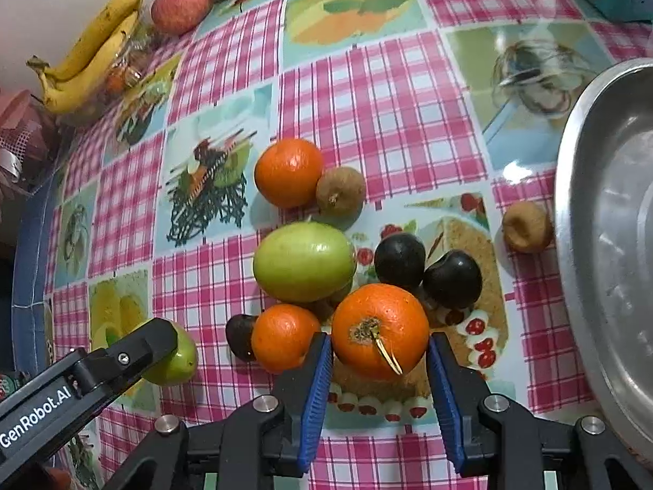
Question: Suppose the orange at <388, 311> is pushed on its left side, camera view. Does it slide toward the small brown fruit at <528, 231>?
a) yes
b) no
Answer: a

Question: Switching this landscape shot to portrait by rotating it 90 degrees to the left, is the orange at <388, 311> above or below the small brown fruit at <528, 231>?
a) above
b) below
Answer: b

Question: If someone viewed this photo upside down, would the orange at <388, 311> look lower than the small brown fruit at <528, 231> to them?
a) no
b) yes
Answer: a

